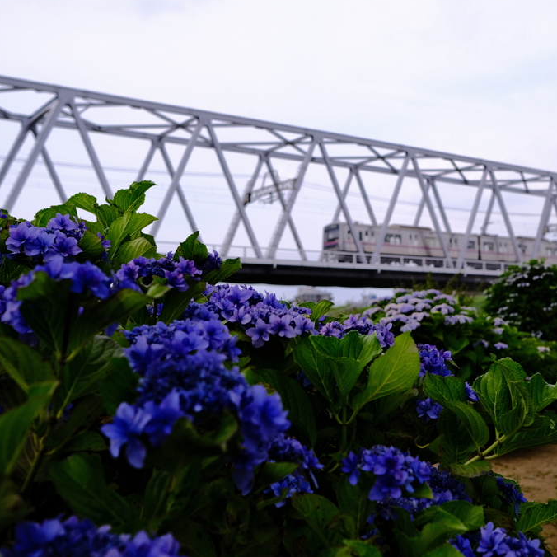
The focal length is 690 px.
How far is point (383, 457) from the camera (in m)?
0.822
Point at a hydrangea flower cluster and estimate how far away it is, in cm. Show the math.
Location: (197, 390)
Endpoints: (126, 336), (276, 439)
Size in pixels = √((276 − 126)² + (439 − 336)²) = 182 px
True size ≈ 20.1 cm
Depth = focal length × true size / size in pixels = 690 × 20.1 / 182 = 76.2 cm
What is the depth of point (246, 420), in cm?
75.9
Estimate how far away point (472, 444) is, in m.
0.898
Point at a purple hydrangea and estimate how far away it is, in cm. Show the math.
Location: (253, 313)
Endpoints: (193, 301), (314, 326)
Size in pixels = √((314 − 193)² + (326 − 301)²) = 124 px
True size ≈ 16.1 cm
Depth = focal length × true size / size in pixels = 690 × 16.1 / 124 = 89.6 cm
